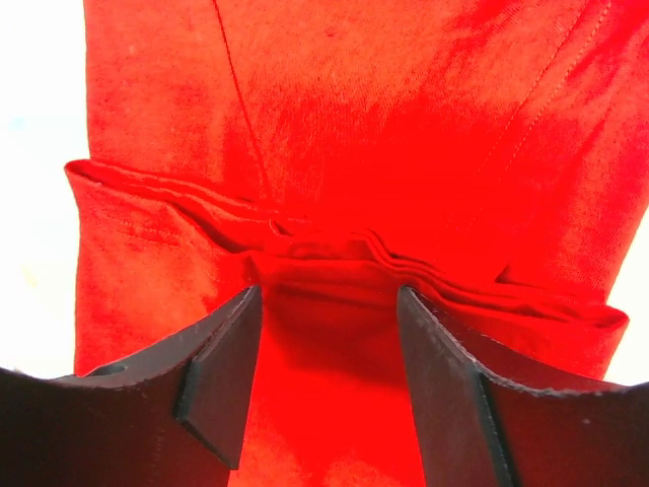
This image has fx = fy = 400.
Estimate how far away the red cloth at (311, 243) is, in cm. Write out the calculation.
Real span ≈ 21.0 cm
Edges: (80, 243), (629, 243)
Apparent span = 629 − 80 = 549 px
Depth = focal length × real span / apparent span = 400 × 21.0 / 549 = 15.3 cm
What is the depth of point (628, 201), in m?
0.124
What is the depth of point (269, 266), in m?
0.151
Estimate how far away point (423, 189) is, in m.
0.135
